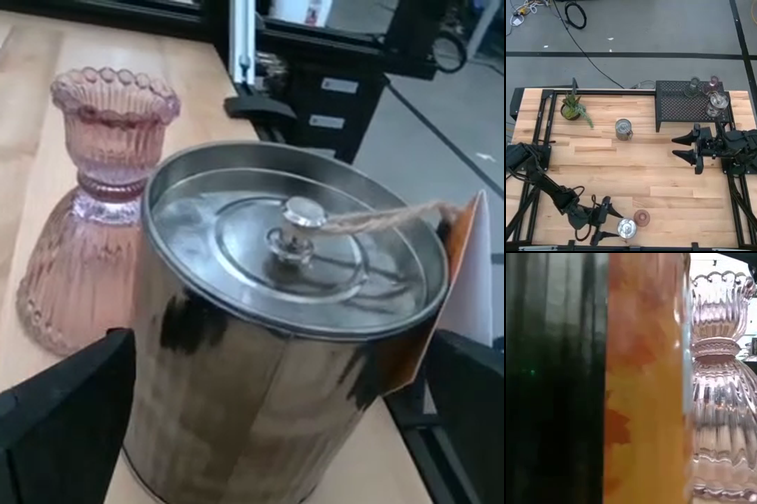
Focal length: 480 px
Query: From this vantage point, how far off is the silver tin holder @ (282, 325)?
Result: 96 millimetres.
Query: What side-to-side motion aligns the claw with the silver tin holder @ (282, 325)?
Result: 2 millimetres left.
